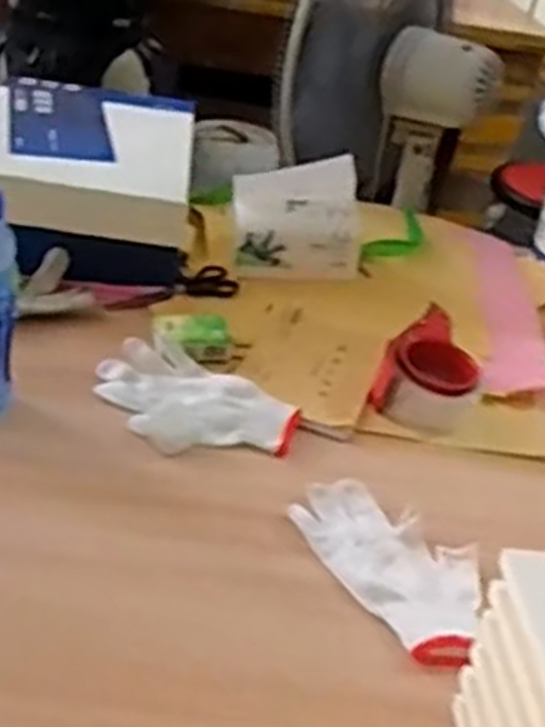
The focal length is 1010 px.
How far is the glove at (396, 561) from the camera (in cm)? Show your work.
Endpoints: (310, 486), (471, 646)
Real size ≈ 17.9 cm
Size in the image = √((471 − 310)² + (646 − 486)²) = 227 px
Depth = focal length × real size ÷ size in the image = 1010 × 17.9 ÷ 227 = 79.6 cm
